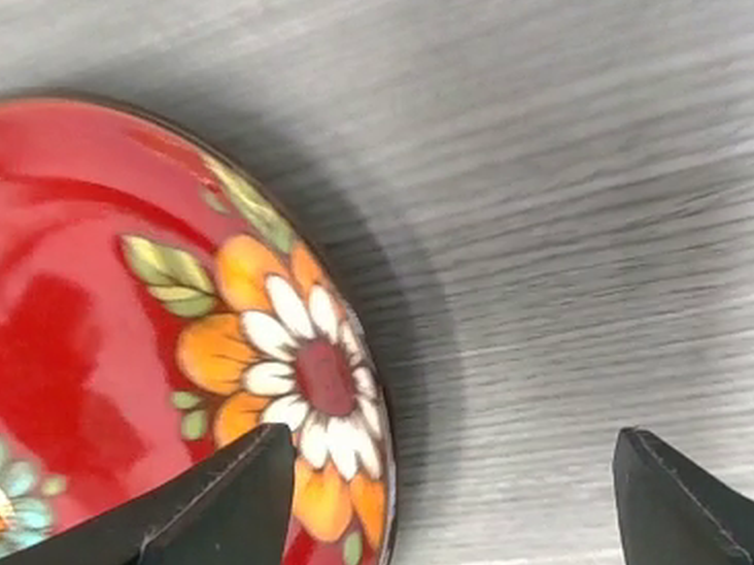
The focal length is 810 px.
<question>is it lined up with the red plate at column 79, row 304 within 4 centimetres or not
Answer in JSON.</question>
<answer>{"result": false}</answer>
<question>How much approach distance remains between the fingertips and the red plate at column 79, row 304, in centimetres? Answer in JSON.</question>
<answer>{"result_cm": 5}</answer>
